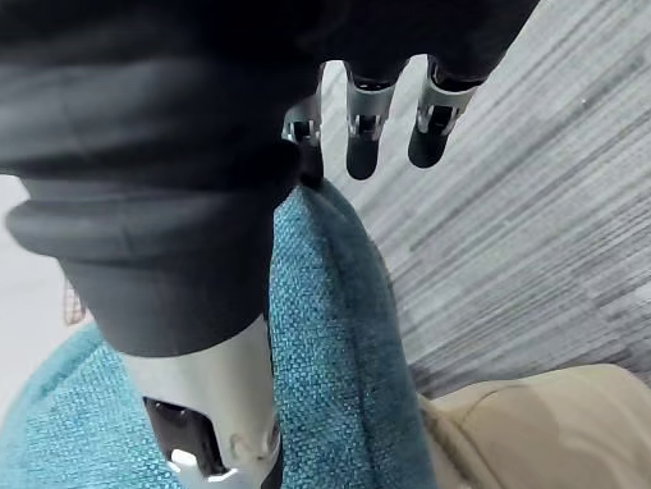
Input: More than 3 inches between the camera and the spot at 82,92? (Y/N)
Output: N
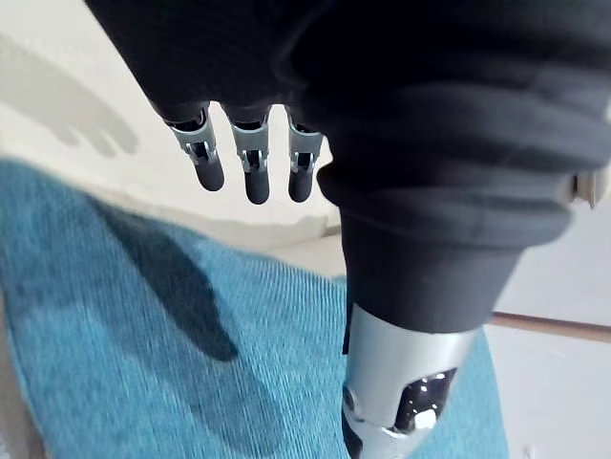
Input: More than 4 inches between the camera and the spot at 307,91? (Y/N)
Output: N
